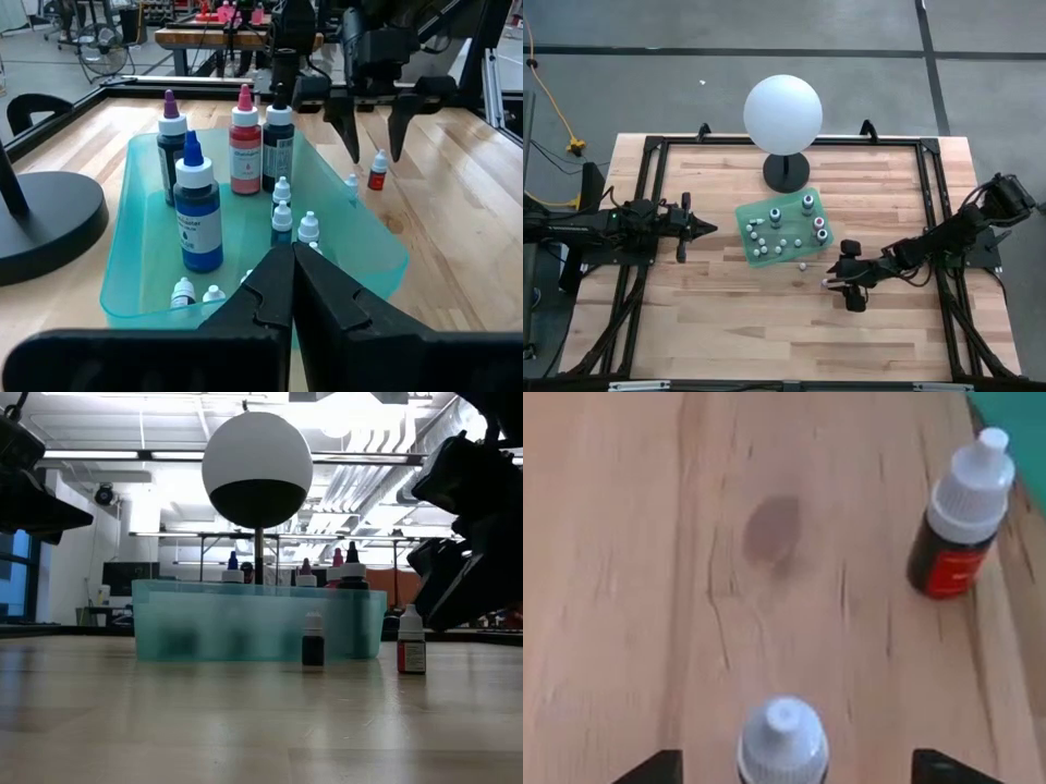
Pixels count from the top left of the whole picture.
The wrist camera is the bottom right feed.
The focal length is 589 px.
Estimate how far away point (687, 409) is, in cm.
20.5
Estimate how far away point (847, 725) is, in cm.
14.9
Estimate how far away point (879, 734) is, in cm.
14.7
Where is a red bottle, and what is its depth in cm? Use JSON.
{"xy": [956, 522], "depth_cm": 14.0}
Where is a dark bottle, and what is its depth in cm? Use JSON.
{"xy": [782, 759], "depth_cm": 10.4}
